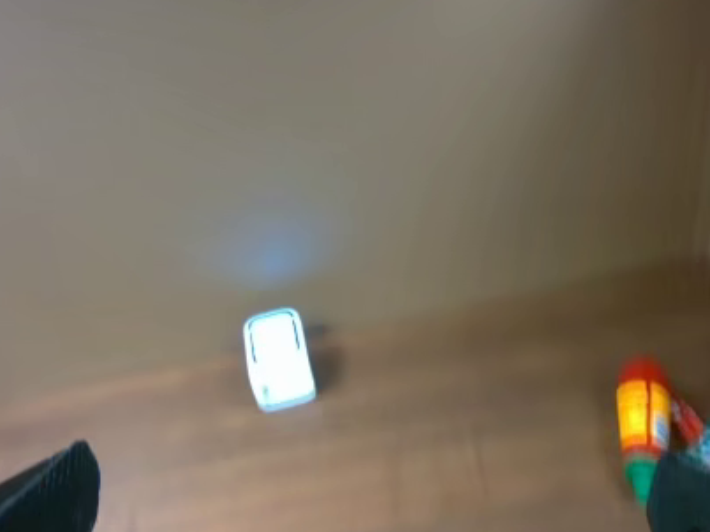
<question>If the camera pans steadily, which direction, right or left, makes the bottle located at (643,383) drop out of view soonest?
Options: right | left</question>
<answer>left</answer>
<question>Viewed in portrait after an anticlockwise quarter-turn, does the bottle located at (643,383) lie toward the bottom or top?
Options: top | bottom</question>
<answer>top</answer>
